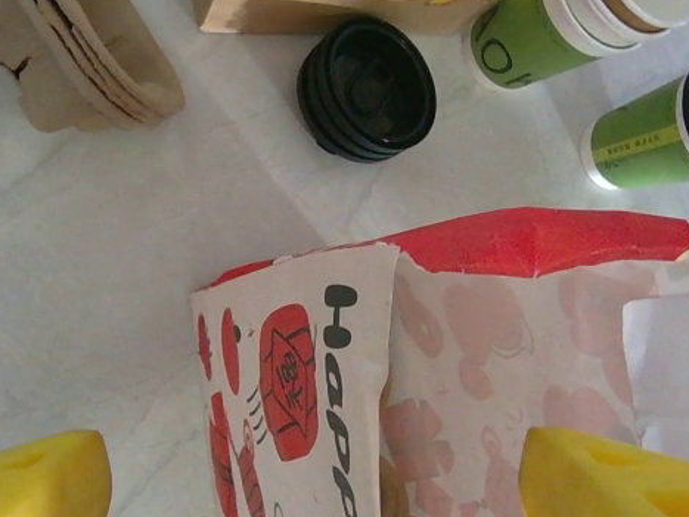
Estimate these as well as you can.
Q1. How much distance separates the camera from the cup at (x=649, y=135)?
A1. 0.430 m

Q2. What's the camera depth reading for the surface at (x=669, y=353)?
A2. 0.191 m

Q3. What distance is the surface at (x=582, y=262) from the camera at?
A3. 0.158 m

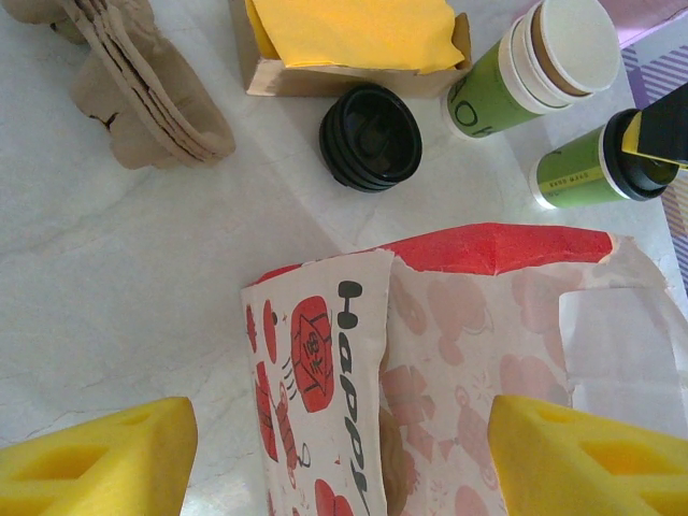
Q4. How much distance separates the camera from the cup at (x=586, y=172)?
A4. 0.406 m

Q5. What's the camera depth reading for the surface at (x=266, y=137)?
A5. 0.370 m

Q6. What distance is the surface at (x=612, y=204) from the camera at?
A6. 0.548 m

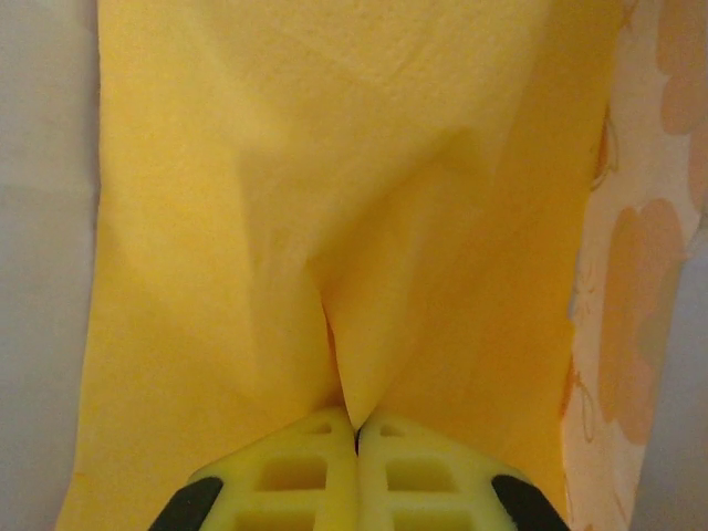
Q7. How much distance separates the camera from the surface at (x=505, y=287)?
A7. 0.117 m

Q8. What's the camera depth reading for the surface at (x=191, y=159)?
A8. 0.111 m

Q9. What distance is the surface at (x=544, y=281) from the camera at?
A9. 0.118 m

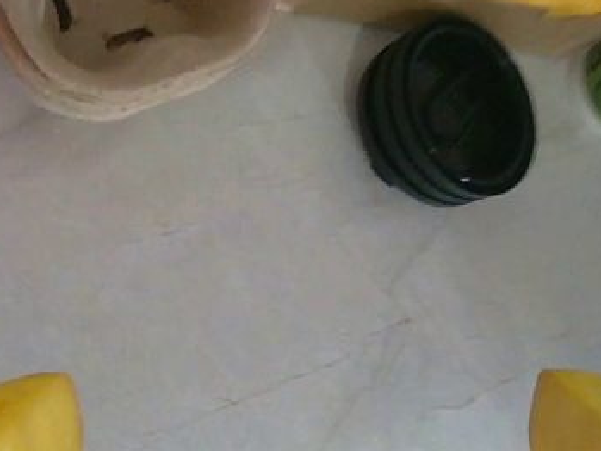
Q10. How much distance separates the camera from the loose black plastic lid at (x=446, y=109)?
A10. 0.336 m

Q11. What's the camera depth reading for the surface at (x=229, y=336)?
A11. 0.311 m

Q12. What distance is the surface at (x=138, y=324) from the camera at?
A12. 0.296 m

